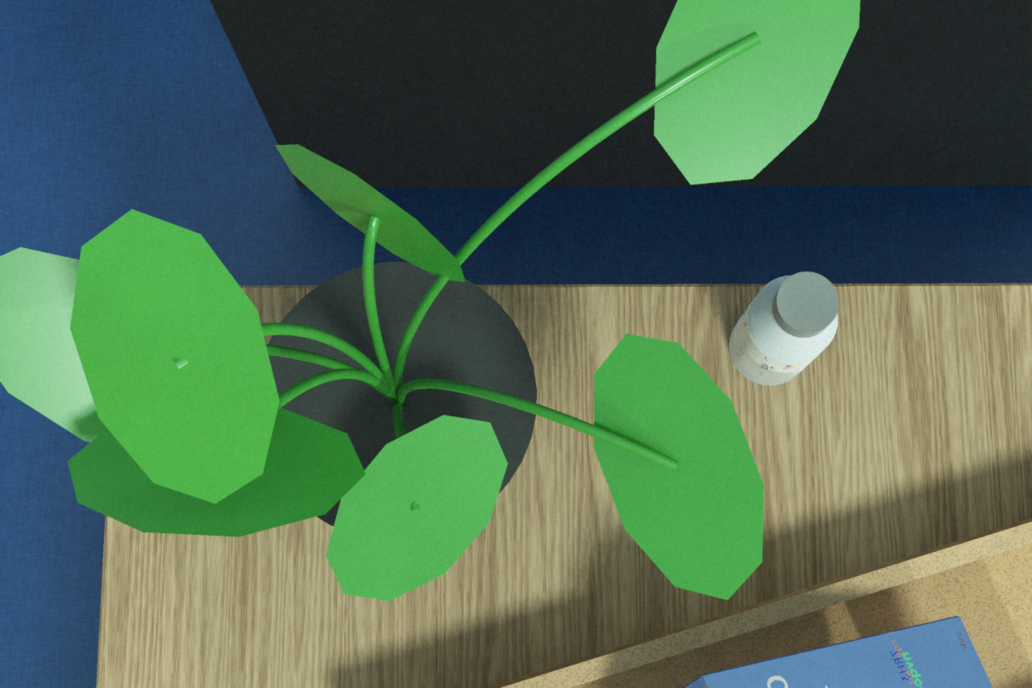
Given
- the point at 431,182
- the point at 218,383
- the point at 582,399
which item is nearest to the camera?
the point at 218,383

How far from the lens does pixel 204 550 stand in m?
0.771

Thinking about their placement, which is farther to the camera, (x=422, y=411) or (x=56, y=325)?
(x=422, y=411)

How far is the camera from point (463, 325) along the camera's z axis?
2.215 feet

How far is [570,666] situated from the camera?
686 millimetres

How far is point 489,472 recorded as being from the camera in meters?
0.594

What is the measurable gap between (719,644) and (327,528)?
218 mm

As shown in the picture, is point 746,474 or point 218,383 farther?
point 746,474

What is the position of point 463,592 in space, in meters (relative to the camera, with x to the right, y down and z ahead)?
(-0.028, 0.133, 0.767)

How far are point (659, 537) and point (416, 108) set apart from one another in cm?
87.7

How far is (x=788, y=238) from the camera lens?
154.3 cm

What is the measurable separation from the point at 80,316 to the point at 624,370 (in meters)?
0.189

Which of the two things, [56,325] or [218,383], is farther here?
[56,325]

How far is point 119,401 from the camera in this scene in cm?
42.1

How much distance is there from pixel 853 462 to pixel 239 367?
456mm

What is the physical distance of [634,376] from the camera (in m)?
0.503

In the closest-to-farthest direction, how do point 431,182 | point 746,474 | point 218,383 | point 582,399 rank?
point 218,383 < point 746,474 < point 582,399 < point 431,182

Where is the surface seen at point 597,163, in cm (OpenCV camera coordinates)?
(8.3, -18.6, 147.8)

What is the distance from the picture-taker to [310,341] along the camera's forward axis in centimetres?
67.3

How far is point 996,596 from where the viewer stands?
2.506ft

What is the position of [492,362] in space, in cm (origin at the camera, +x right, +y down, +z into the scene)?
(-1.1, 0.9, 67.1)

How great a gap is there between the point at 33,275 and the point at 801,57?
26.7 centimetres

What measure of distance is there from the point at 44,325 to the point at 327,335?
9.9 centimetres
